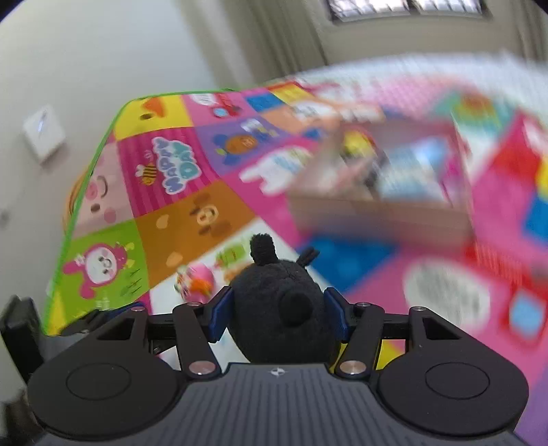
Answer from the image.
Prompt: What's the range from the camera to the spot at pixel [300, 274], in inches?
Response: 5.0 in.

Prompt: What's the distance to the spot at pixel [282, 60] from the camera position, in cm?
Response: 179.6 cm.

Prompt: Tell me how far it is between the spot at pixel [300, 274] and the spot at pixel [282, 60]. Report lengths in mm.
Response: 2216 mm.

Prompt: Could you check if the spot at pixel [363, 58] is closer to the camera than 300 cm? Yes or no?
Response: Yes.

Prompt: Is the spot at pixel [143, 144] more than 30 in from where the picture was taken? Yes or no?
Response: No.

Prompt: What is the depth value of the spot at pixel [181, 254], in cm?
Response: 38.4 cm.

